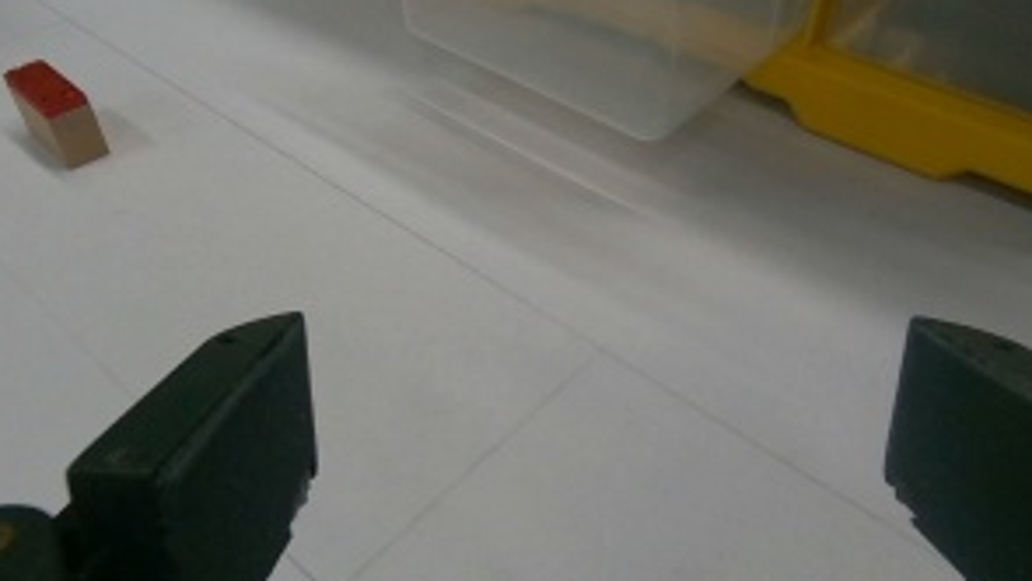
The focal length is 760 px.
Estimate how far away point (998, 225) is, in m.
0.25
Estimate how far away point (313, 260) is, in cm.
23.3
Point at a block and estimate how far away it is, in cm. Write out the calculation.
Pixel: (54, 106)
Endpoints: (32, 63), (82, 163)
Apparent size = sqrt((82 - 32)**2 + (163 - 63)**2) = 112 px
True size ~ 4.0 cm
Distance from the camera = focal length * true size / apparent size = 760 * 4.0 / 112 = 27.1 cm
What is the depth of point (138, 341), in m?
0.21
